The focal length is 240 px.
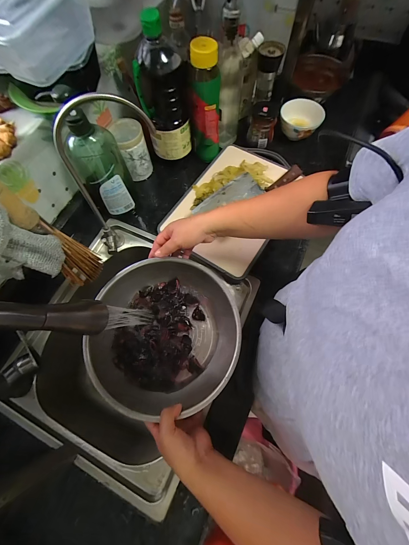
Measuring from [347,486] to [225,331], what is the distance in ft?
1.048

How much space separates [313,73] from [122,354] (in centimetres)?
95.1

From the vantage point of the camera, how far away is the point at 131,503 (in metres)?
0.386

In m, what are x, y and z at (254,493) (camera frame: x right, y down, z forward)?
(0.062, 0.271, 0.293)

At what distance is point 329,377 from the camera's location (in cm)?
18.6

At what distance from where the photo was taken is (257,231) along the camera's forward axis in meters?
0.390

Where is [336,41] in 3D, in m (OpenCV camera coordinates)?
(0.384, -0.674, 0.692)

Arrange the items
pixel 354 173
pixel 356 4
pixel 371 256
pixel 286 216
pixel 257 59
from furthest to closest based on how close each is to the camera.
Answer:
pixel 356 4, pixel 257 59, pixel 286 216, pixel 354 173, pixel 371 256

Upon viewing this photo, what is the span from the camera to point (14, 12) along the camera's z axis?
30.4cm

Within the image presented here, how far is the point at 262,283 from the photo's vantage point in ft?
1.717

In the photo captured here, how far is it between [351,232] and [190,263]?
27.8 centimetres

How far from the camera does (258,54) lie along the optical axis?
54.7cm

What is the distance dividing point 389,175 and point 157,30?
0.456 metres

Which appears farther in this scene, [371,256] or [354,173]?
[354,173]

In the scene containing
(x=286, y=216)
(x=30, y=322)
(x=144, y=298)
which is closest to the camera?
(x=30, y=322)

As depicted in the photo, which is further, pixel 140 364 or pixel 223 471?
pixel 140 364

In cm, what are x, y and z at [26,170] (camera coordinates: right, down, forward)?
(-33.8, -19.4, 43.6)

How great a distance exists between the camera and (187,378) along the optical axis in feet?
1.439

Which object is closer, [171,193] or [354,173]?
[354,173]

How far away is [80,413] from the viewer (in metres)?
0.559

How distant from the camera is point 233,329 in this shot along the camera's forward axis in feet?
1.554

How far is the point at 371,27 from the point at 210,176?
0.758 metres

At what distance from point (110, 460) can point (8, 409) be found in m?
0.220
